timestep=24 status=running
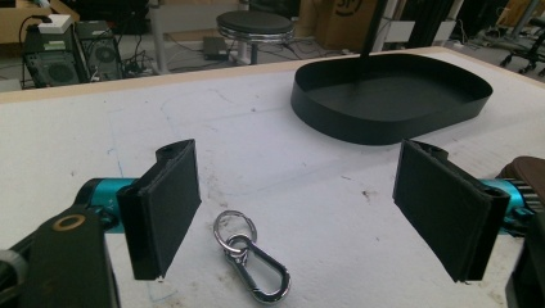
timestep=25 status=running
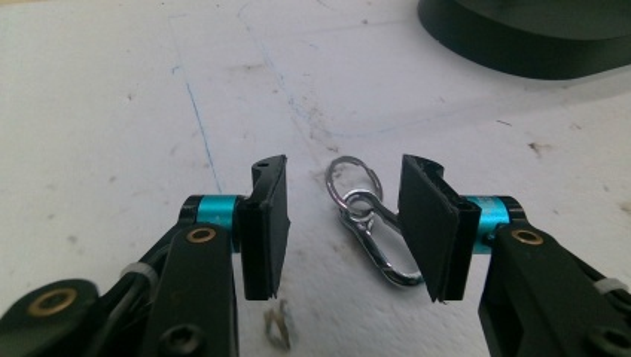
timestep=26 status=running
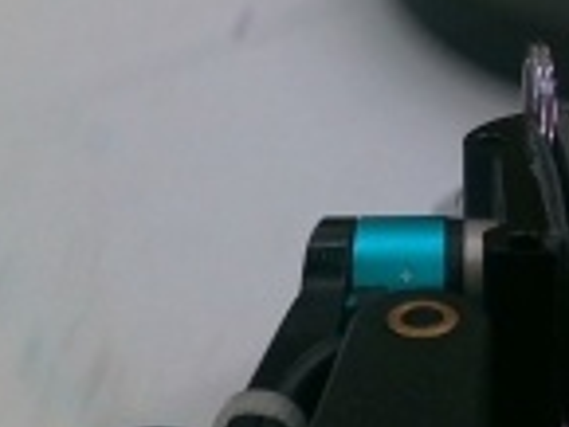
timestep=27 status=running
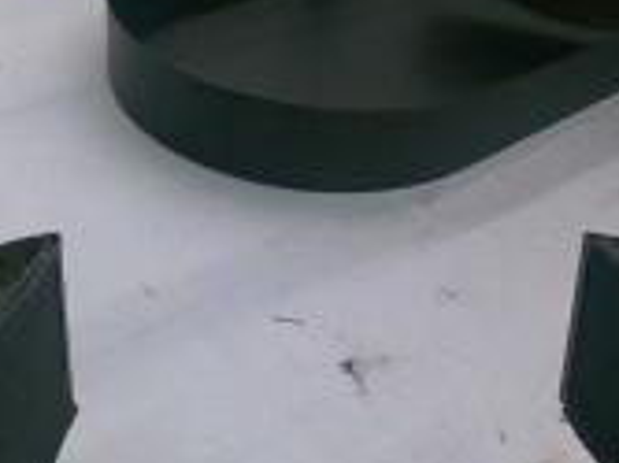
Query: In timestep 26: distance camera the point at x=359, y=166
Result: 22.3 cm
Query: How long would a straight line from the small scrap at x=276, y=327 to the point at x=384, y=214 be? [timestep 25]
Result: 6.4 cm
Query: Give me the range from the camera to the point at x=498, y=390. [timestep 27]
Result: 20.1 cm
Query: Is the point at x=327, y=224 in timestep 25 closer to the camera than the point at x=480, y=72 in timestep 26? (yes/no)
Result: Yes
